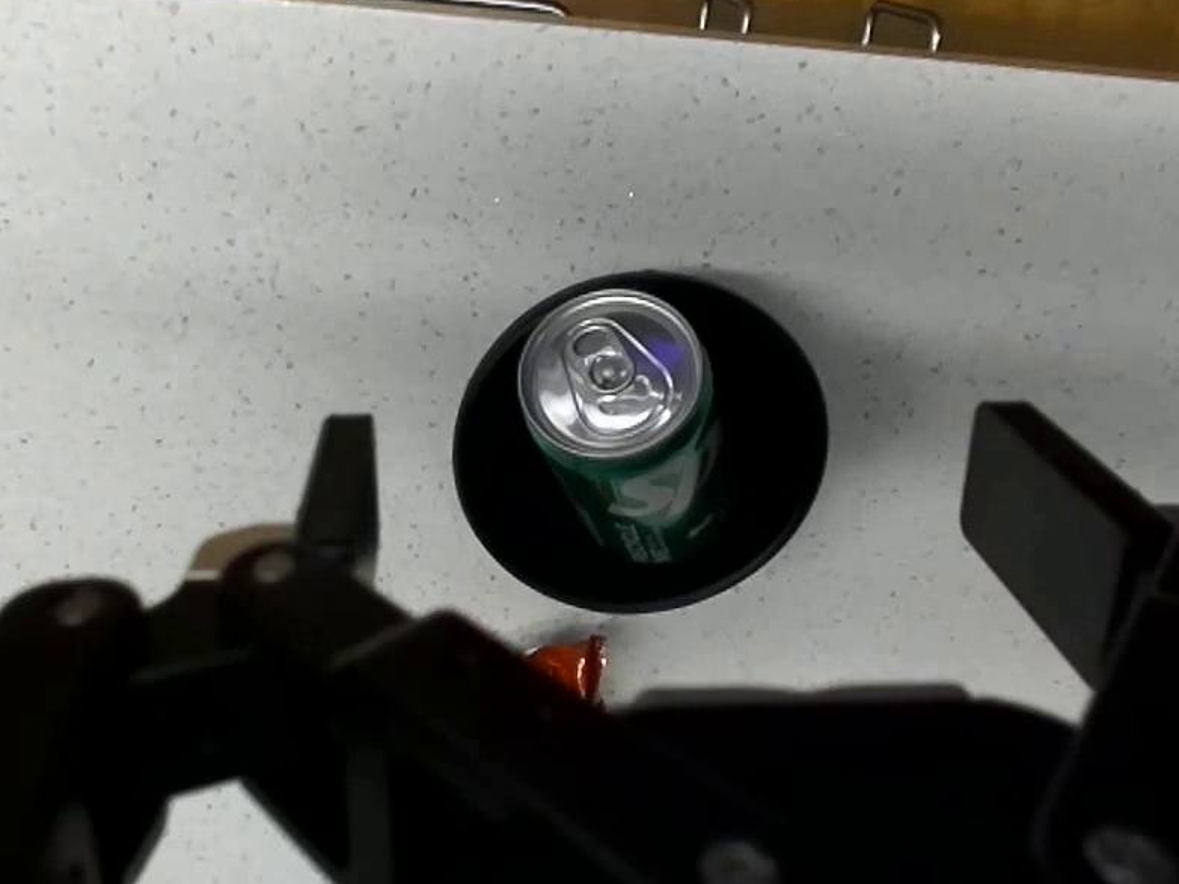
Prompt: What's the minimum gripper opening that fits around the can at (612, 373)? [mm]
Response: 50mm.

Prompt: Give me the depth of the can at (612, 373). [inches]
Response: 12.6in.

